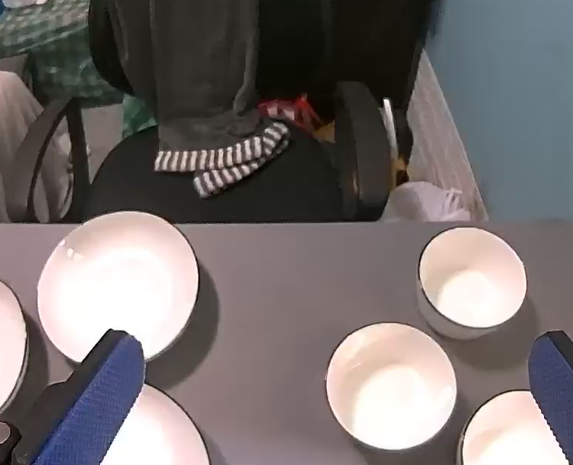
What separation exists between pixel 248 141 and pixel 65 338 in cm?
52.8

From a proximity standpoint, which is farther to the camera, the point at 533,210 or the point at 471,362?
the point at 533,210

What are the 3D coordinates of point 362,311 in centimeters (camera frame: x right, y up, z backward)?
(7.4, -7.9, -45.8)

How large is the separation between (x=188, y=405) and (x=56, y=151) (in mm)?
1144

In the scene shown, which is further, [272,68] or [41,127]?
[272,68]

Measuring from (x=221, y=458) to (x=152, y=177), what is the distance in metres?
0.571

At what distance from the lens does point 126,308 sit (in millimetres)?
433

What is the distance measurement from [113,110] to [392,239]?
1428 millimetres

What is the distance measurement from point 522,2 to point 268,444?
73.1cm

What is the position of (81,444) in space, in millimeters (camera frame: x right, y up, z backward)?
(-42, -42, -81)

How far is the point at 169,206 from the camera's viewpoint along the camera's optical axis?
2.613ft

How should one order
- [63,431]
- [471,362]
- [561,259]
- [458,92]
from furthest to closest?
1. [458,92]
2. [561,259]
3. [471,362]
4. [63,431]

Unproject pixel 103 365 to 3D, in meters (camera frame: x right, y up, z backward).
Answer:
(-0.040, -0.029, -0.094)

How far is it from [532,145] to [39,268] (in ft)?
2.419

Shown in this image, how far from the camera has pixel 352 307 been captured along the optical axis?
46.0 centimetres

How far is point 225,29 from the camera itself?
734 mm

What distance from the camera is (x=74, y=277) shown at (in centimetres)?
43.0

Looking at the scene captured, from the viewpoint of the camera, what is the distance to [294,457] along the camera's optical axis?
0.378 m

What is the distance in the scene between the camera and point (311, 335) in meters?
0.444

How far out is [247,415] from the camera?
399 mm

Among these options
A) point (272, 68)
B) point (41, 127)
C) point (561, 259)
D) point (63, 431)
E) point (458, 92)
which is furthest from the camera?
point (458, 92)

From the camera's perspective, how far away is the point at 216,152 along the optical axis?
0.826m

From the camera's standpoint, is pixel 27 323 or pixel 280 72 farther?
pixel 280 72
